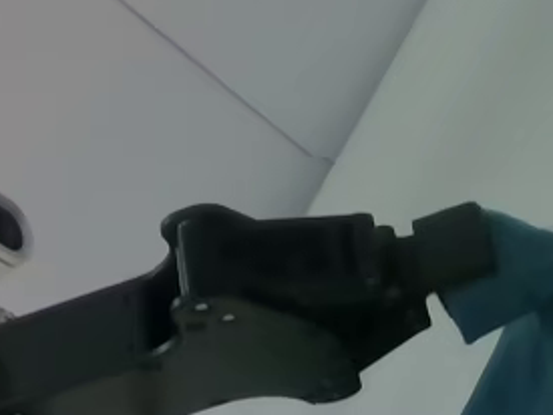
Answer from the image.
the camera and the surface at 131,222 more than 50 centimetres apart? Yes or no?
yes
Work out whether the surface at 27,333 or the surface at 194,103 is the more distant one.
the surface at 194,103
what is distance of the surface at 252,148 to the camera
approx. 109.8 centimetres
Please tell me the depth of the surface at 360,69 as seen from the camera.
approx. 116.7 centimetres
